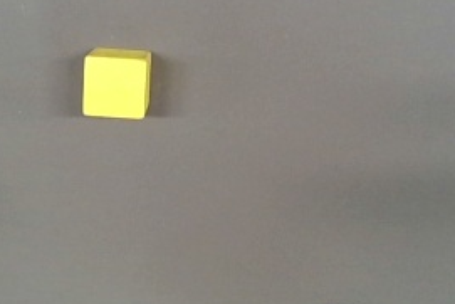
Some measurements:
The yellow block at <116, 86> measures 2.1 in across.
